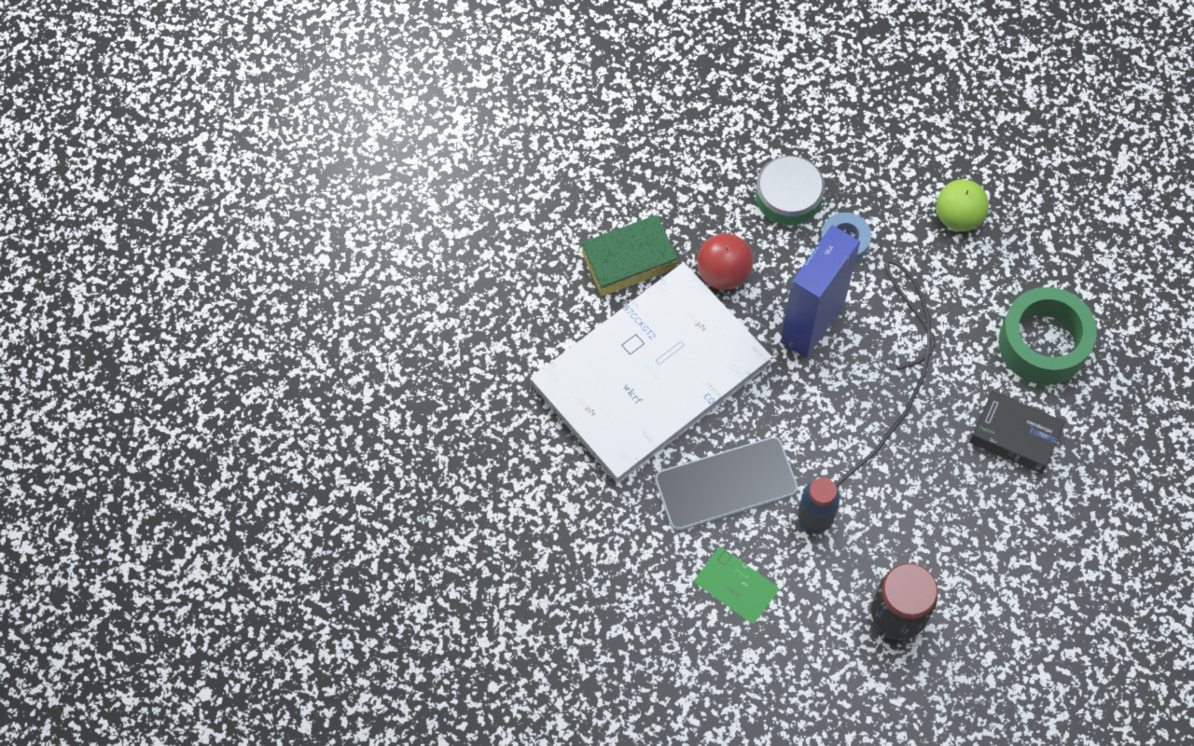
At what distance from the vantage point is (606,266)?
91.22 inches

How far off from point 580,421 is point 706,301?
0.219 m

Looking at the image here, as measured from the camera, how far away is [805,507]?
215.8 cm

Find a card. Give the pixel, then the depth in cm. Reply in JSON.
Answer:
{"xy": [736, 585], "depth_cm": 218.9}

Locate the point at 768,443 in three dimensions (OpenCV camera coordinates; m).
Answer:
(0.204, 0.084, 2.247)

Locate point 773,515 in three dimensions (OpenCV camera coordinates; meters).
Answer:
(0.208, 0.168, 2.221)

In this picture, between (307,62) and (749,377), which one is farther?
(307,62)

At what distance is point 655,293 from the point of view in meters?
2.310

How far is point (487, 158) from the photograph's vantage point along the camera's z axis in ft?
7.916

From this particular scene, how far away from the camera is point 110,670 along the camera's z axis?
2164 millimetres

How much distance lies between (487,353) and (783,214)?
0.405 m

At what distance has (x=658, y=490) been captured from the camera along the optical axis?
2.236 m

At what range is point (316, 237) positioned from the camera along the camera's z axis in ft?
7.786

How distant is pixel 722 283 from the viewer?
2.294 m

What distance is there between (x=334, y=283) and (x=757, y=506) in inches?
23.44

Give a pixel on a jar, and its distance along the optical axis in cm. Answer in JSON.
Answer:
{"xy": [904, 601], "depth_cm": 207.6}

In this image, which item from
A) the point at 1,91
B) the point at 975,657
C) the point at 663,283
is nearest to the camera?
the point at 975,657

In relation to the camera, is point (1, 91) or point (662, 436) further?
point (1, 91)

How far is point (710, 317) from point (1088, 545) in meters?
0.520
